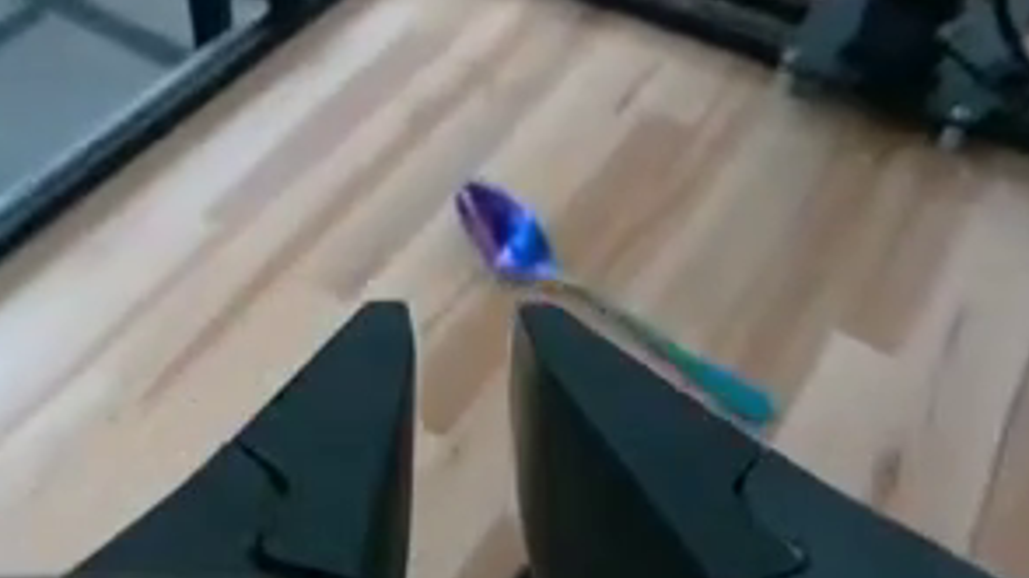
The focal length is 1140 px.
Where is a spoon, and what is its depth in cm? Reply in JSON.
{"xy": [502, 225], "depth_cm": 65.1}
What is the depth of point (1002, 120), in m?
0.708
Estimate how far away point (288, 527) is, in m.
0.065
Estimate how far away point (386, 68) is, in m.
0.799
